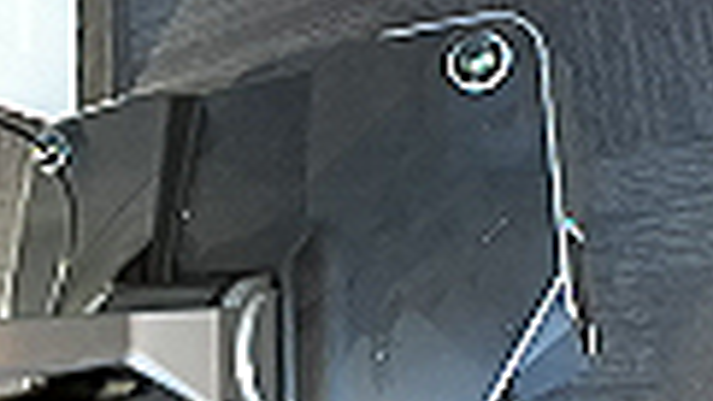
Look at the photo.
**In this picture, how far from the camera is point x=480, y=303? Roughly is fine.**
42 centimeters

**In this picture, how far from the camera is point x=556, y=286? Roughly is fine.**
40 centimeters

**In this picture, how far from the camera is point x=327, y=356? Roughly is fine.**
45 centimeters

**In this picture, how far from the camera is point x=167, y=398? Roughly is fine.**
36 centimeters

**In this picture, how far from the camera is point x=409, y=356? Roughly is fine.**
43 centimeters

